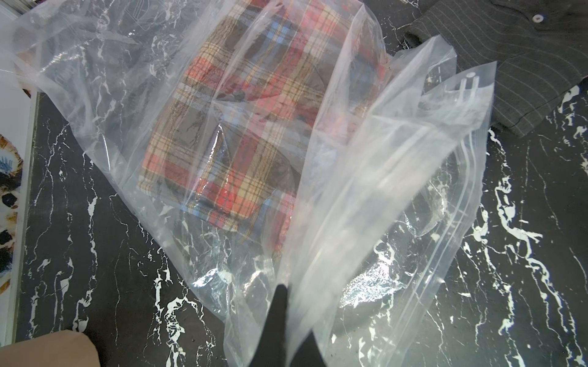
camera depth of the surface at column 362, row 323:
261 millimetres.
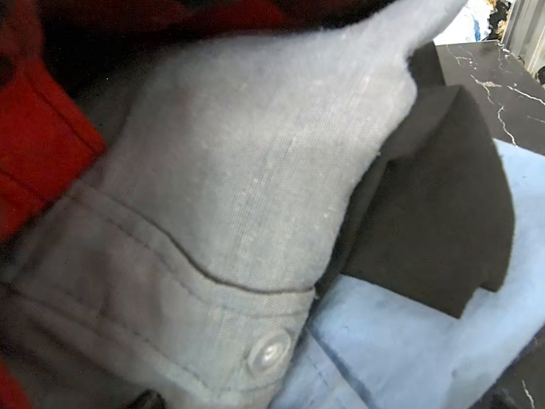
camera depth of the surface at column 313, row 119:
84 millimetres.
